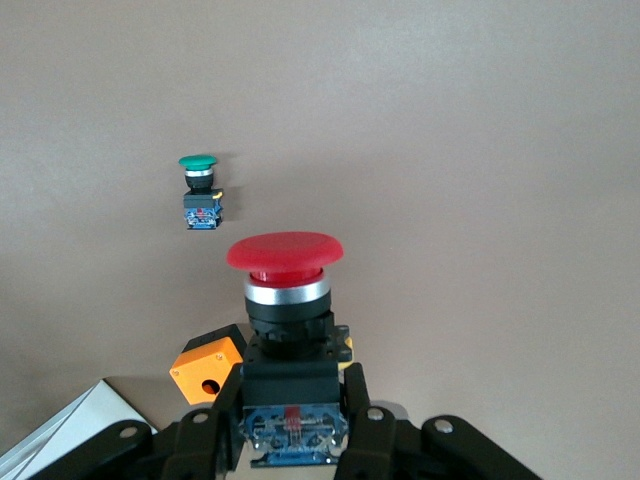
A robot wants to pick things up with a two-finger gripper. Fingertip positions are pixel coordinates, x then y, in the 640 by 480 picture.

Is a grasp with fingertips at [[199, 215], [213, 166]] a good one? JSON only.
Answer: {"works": false, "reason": "too_narrow"}

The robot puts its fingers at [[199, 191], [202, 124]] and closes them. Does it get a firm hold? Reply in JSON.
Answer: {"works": false, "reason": "finger_hits_object"}

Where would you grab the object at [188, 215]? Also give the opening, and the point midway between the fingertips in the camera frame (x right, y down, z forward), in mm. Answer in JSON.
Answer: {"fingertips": [[180, 190], [232, 191]], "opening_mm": 59, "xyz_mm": [-130, -56, 434]}

